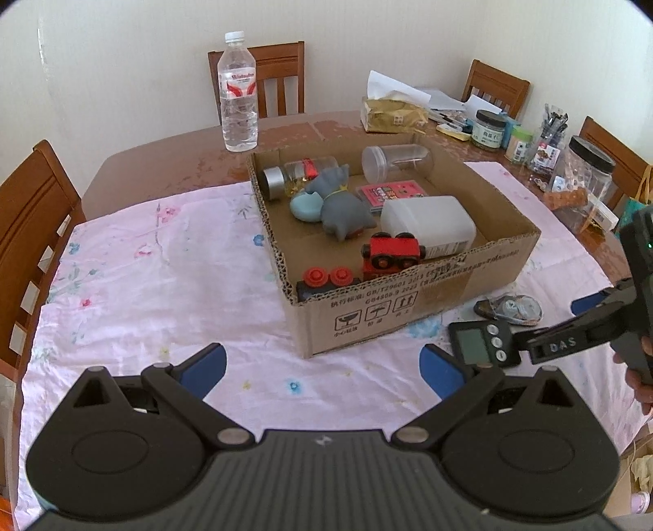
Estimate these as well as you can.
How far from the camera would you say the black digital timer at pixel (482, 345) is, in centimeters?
Close to 23.8 cm.
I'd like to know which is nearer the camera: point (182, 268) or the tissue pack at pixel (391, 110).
Point (182, 268), I think.
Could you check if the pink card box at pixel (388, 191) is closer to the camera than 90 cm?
Yes.
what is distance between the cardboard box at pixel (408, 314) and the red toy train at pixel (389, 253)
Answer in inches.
Close to 2.1 in.
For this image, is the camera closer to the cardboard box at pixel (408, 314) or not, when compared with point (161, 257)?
Yes.
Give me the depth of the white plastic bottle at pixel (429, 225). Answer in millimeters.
I'd estimate 270 mm.
